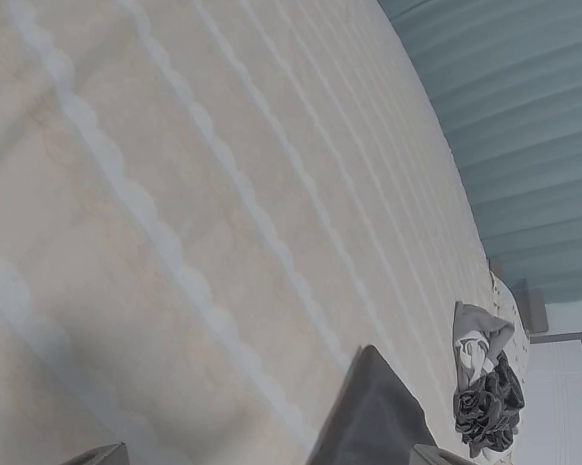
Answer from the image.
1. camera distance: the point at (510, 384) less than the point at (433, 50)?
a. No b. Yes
b.
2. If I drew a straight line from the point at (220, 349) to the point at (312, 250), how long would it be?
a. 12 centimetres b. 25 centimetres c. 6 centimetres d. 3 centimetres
a.
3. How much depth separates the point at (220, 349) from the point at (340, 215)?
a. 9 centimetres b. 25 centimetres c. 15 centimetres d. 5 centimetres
c.
